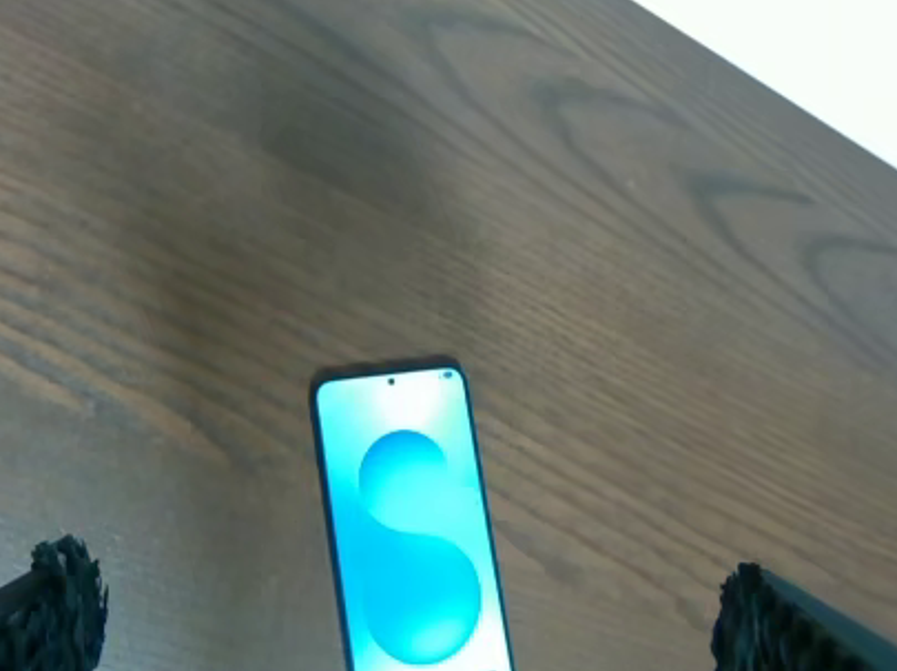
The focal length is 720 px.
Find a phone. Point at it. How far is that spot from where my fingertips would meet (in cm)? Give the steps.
Where the fingertips would meet: at (401, 609), depth ~ 9.5 cm
Phone: at (430, 665), depth ~ 31.0 cm
Ahead = object depth - fingertip depth = 31.0 - 9.5 = 21.5 cm
Right of the fingertips ~ 1.1 cm
Down from the fingertips ~ 10.0 cm
Total distance = sqrt(ahead**2 + right**2 + down**2) = sqrt(21.5**2 + 1.1**2 + 10.0**2) = 23.7 cm
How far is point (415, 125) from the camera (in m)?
0.374
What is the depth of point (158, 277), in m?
0.312
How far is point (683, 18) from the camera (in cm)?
45.5
